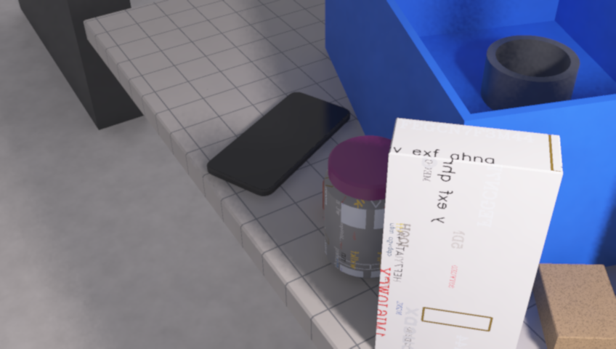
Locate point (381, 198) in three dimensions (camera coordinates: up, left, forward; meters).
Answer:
(-0.018, -0.054, 0.540)

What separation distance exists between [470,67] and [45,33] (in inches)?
66.48

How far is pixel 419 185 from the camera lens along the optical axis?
434 mm

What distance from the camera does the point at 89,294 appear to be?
4.966 ft

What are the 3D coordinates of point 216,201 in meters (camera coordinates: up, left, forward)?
(-0.026, 0.085, 0.688)

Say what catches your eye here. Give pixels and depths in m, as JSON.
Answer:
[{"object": "jar", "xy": [357, 204], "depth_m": 0.545}, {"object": "phone", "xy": [278, 143], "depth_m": 0.724}]

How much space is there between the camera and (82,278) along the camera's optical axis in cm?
154.8

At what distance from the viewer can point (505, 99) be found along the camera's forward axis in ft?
2.470

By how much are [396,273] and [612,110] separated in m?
0.182

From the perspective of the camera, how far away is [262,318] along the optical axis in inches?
57.44

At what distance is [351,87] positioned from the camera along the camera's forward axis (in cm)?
77.7

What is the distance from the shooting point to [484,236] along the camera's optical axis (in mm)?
449

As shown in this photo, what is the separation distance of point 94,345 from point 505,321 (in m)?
1.097

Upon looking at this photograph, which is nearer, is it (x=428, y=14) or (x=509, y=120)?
(x=509, y=120)

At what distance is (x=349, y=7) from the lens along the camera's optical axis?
28.84 inches

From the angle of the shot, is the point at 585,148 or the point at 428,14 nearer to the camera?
the point at 585,148

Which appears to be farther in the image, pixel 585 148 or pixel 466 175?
pixel 585 148

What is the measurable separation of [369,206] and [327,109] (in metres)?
0.245
